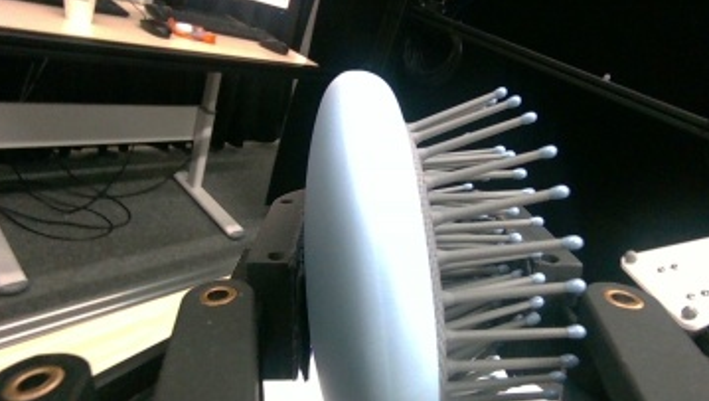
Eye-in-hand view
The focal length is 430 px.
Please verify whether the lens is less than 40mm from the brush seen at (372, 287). no
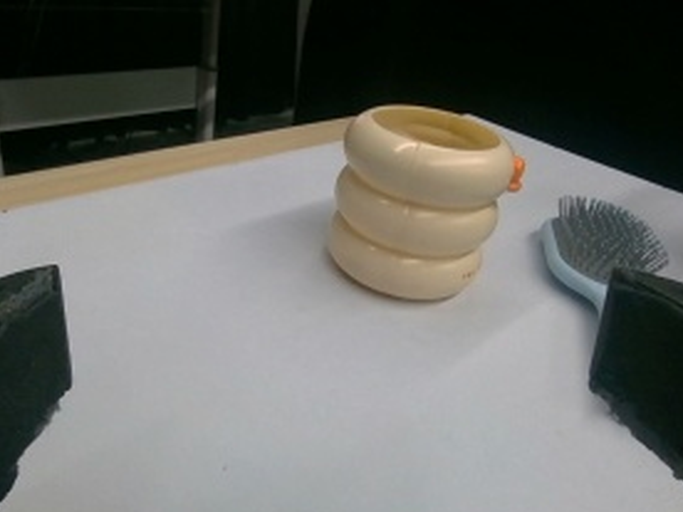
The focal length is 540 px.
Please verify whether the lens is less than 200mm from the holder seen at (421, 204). no
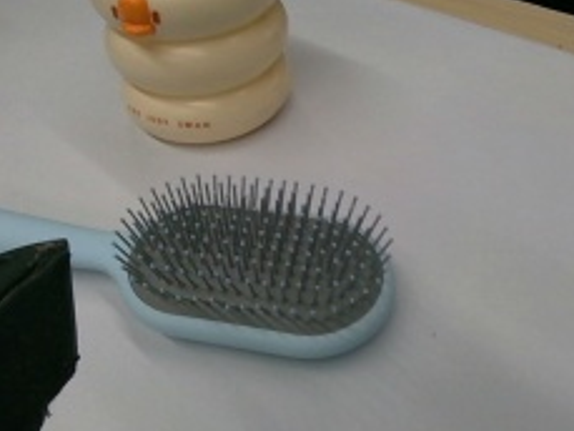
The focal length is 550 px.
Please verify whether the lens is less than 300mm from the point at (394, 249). yes
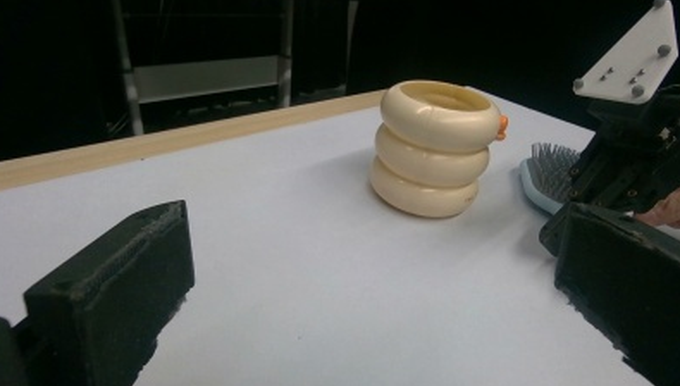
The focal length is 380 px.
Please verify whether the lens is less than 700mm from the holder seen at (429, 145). yes
